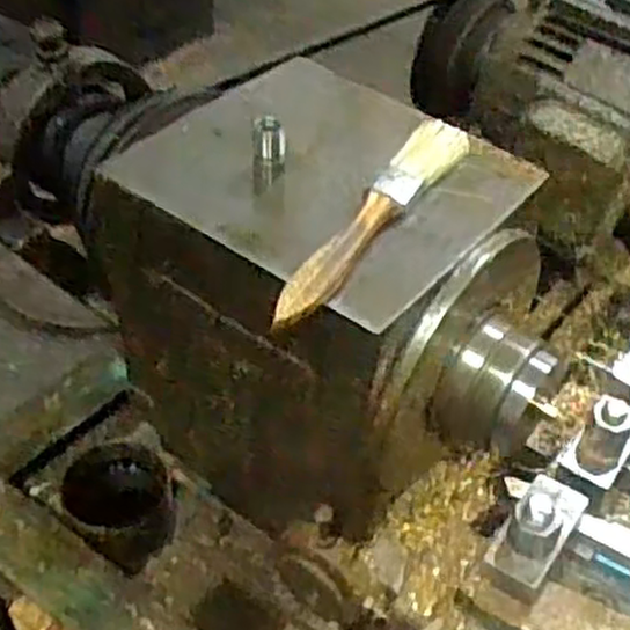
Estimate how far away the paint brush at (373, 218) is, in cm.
41.6
